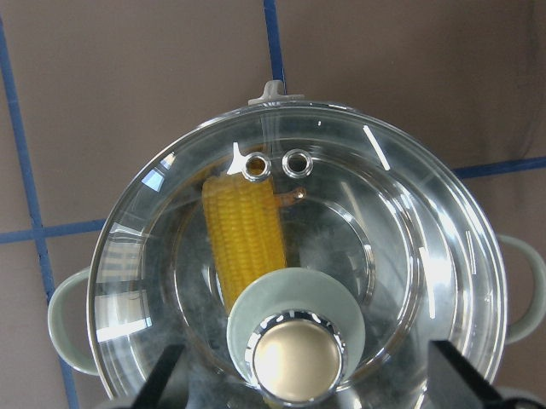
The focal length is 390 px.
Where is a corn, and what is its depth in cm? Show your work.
Location: (241, 213)
Edges: (211, 245), (281, 231)
Apparent size = √((281 − 211)² + (245 − 231)²) = 71 px
Physical size ≈ 4.9 cm
Depth = focal length × physical size / apparent size = 390 × 4.9 / 71 = 26.9 cm
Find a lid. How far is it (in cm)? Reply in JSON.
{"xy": [277, 185], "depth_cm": 27.2}
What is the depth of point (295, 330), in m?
0.16
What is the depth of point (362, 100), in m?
0.35
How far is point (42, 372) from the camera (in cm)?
38.1
